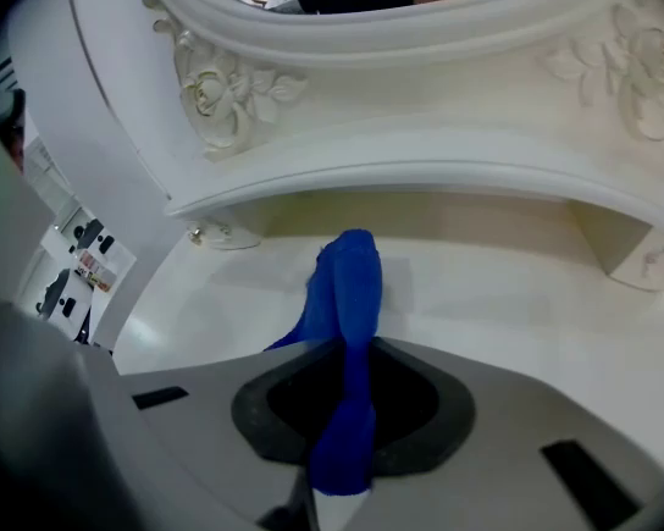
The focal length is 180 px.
Along the viewing direction, how far away is the raised ledge seen at (449, 175), in cm? Round it.
7 centimetres
how far away is the raised ledge seen at (449, 175) from the point at (208, 294)
Measure in cm. Round it.
28 centimetres
Camera distance of the point at (208, 294), in cm? Round it.
22 centimetres
Going by depth from the camera, is the point at (481, 100) the nearer one relative to the point at (210, 304)?
yes
What's the camera depth reading for the point at (331, 276), in cm? Round it.
12 centimetres
Estimate the true distance between the point at (400, 360) and the point at (468, 272). Measure in cm. Round it.
10 centimetres
